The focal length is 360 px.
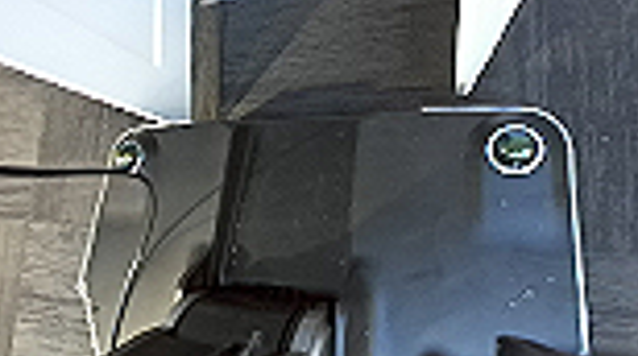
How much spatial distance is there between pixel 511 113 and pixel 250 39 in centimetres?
63.1

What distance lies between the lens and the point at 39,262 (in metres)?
0.982

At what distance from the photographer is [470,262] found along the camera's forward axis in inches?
15.12

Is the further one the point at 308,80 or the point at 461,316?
the point at 308,80

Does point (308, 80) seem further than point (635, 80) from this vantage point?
Yes

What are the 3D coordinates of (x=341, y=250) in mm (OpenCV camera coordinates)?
(29, 92, 459)

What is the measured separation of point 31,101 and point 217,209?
95.9cm

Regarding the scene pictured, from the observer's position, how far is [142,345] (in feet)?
1.076

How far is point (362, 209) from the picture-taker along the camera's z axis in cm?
43.7

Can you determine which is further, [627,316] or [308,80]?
[308,80]

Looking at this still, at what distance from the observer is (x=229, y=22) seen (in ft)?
2.849

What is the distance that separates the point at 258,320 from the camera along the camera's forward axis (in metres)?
0.369

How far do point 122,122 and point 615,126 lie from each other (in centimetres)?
107.0

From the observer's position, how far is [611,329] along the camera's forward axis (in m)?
0.561

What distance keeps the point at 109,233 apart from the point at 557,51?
2.662ft

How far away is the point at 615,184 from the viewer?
0.588 metres

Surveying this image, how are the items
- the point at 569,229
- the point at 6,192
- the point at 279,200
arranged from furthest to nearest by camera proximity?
1. the point at 6,192
2. the point at 279,200
3. the point at 569,229

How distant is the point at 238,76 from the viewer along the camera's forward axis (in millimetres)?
844

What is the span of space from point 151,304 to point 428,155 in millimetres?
421

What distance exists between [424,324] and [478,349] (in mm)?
55

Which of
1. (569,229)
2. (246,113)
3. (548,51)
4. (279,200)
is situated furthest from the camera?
(246,113)

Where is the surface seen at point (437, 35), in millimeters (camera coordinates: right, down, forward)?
(232, -281, 707)

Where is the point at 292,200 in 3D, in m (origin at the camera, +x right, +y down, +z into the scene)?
(-0.037, 0.032, 0.505)
